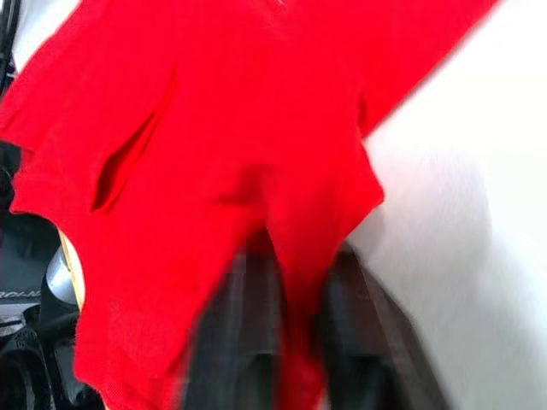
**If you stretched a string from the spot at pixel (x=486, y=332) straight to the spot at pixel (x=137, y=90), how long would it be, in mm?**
153 mm.

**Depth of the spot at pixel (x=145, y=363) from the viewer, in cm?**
10.0 cm.

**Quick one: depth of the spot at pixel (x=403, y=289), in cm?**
8.8 cm.

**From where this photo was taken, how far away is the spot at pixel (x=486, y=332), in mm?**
79 mm.

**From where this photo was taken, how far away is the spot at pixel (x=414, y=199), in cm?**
9.2 cm.

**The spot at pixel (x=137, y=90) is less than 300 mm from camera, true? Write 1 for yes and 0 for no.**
1

